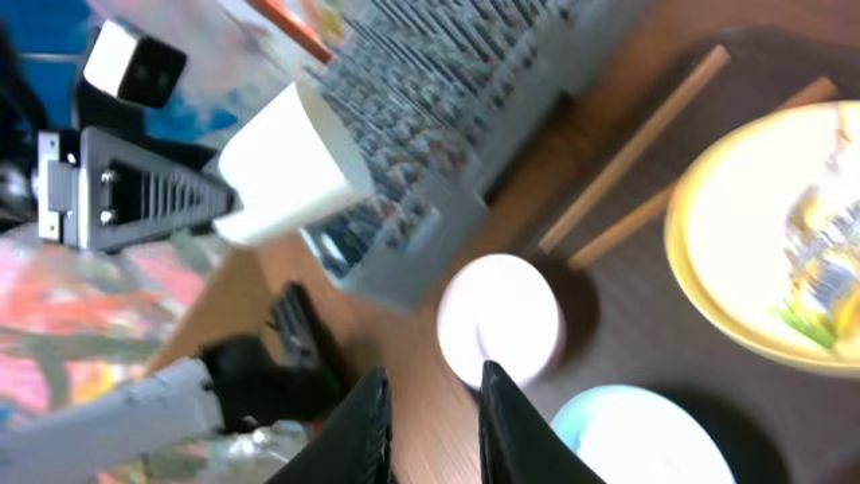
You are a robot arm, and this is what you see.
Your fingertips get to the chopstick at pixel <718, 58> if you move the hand 26 cm to the right, 6 cm up and 35 cm forward.
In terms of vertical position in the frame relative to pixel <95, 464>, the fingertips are further up.
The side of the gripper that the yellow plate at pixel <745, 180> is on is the right.
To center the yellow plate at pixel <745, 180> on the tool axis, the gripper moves 25 cm to the right and 3 cm down.
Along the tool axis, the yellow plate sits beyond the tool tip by 26 cm.
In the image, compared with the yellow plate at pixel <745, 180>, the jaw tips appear lower.
